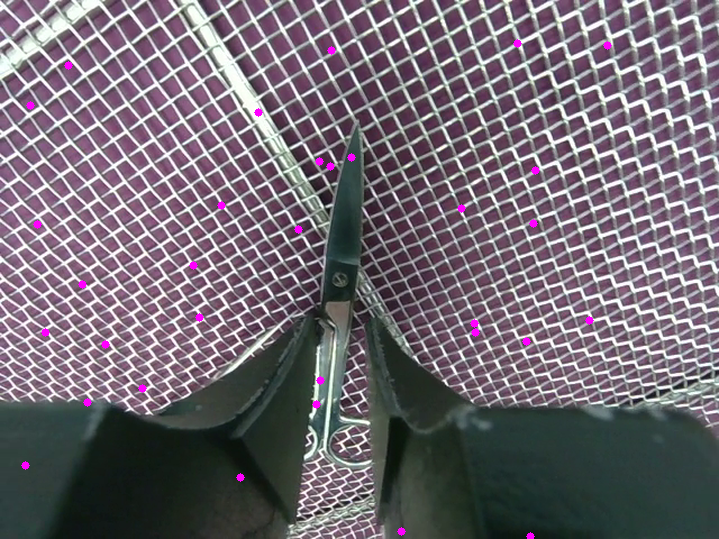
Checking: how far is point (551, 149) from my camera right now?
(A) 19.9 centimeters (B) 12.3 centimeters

B

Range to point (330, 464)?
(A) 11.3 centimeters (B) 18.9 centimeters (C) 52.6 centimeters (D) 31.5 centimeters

B

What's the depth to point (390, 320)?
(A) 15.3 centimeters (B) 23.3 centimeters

A

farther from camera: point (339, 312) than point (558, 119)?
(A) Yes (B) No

A

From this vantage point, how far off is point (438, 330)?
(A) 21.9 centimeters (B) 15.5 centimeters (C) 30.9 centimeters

B

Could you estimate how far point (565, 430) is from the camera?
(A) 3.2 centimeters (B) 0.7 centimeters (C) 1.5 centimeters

A

